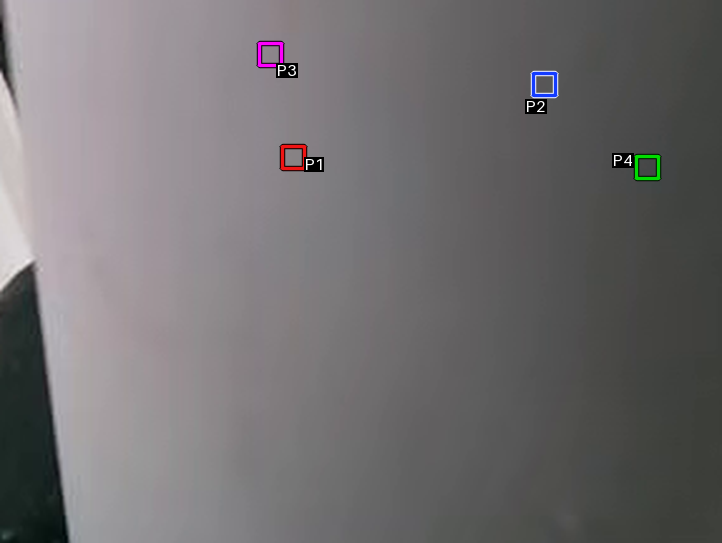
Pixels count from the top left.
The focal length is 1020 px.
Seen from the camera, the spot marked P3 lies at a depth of forty-five millimetres.
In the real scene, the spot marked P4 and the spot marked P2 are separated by seven millimetres, point to point.
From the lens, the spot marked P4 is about forty-seven millimetres away.
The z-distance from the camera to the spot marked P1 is forty-seven millimetres.
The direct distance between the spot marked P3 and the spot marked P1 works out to five millimetres.
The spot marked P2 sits forty-five millimetres from the camera.
